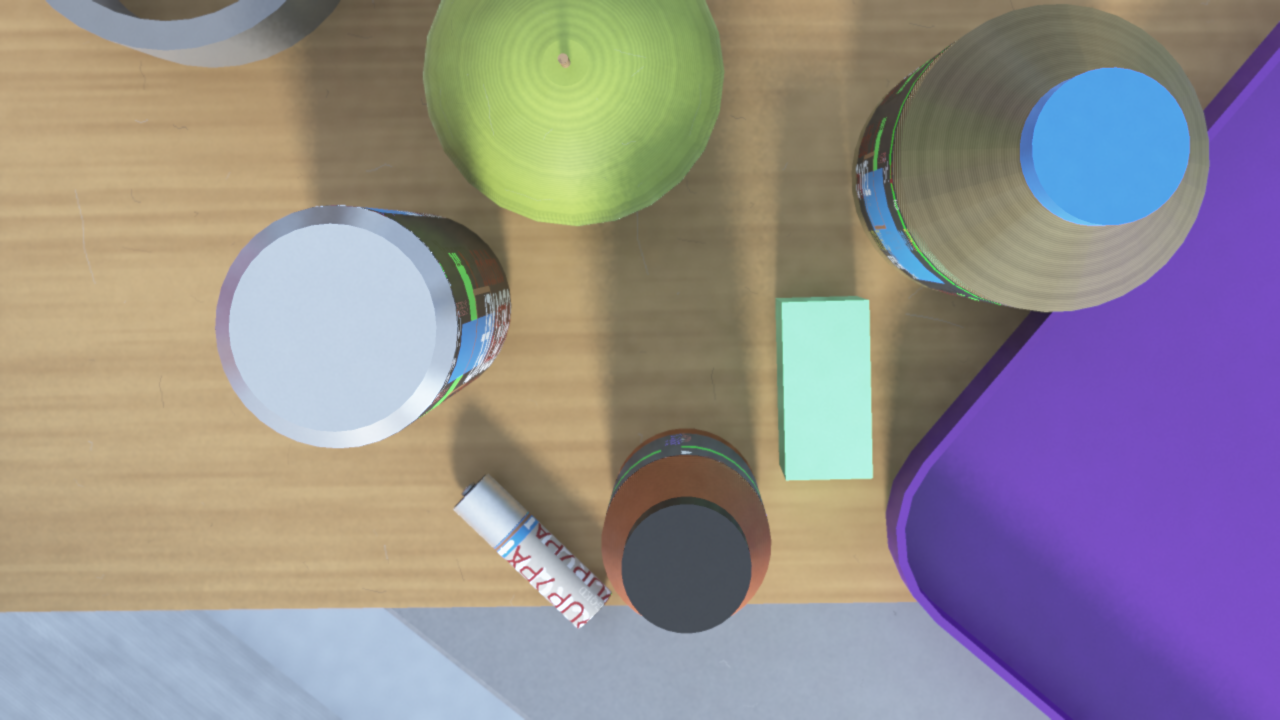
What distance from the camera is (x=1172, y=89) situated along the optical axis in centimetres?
38.9

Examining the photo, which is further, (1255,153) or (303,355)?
(1255,153)

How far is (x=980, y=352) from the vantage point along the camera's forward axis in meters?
0.527

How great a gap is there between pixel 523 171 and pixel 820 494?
0.137 m

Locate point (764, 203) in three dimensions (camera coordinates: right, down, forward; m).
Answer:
(0.036, -0.045, 0.525)

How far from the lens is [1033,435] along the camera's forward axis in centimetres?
52.5

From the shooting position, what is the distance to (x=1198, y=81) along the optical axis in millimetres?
520

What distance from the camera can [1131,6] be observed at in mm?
519

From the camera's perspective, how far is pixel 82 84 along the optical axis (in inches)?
20.77

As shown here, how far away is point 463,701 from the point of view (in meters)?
1.341

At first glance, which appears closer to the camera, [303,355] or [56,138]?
[303,355]

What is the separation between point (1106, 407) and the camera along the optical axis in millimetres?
524

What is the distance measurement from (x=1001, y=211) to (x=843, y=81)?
0.150m

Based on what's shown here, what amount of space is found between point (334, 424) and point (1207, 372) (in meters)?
0.260

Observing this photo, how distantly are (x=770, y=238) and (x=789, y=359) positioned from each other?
0.158 ft

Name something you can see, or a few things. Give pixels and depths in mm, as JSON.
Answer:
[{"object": "can", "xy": [358, 321], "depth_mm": 396}, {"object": "battery", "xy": [532, 550], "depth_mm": 519}]

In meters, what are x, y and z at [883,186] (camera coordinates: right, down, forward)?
(0.059, -0.042, 0.443)
